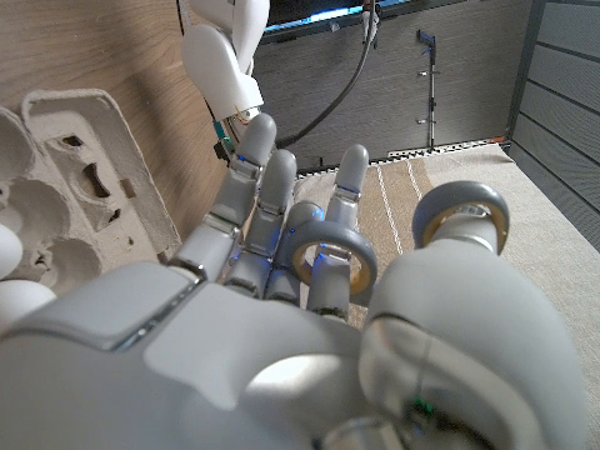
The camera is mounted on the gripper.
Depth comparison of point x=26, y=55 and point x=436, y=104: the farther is point x=436, y=104.
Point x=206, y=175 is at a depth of 22.3 inches.
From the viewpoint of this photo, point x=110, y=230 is 12.7 inches away.
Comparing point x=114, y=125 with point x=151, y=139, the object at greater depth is point x=151, y=139.
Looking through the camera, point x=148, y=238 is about 14.9 inches away.
